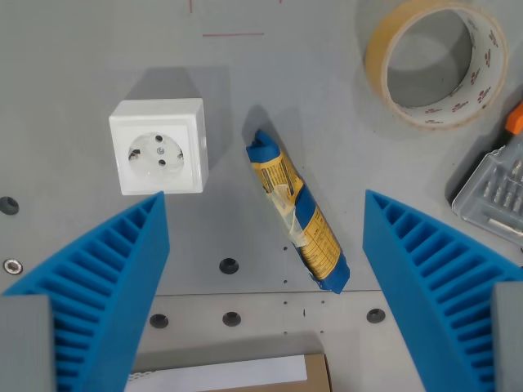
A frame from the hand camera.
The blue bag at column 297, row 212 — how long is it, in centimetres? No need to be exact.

around 15cm

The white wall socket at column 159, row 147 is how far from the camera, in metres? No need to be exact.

around 0.37m

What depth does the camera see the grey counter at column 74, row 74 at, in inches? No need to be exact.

around 15in

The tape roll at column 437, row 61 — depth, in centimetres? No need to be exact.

around 38cm

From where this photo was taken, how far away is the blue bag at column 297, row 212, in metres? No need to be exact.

around 0.40m

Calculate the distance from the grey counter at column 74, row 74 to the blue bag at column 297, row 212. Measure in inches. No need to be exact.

around 8in

